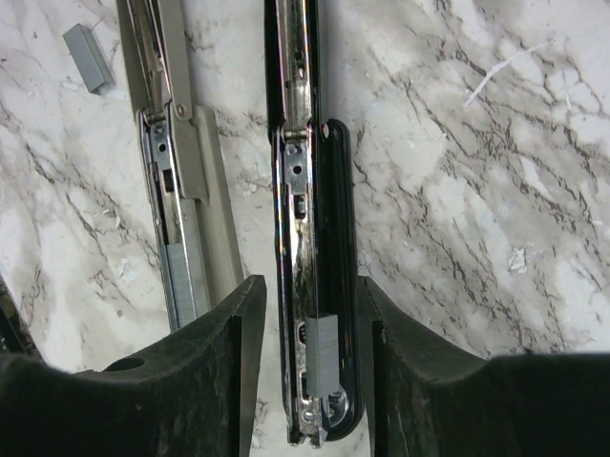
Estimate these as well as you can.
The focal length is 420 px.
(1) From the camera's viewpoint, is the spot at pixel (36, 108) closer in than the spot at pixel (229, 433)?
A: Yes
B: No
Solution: B
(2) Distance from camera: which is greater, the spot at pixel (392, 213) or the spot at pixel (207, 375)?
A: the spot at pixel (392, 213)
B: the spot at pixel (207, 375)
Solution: A
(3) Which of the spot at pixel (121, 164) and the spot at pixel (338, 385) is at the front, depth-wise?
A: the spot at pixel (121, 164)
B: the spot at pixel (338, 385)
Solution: B
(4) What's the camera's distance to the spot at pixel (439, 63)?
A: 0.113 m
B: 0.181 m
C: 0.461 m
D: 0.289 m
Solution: B
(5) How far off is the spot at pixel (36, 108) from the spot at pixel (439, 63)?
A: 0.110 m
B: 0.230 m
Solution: B
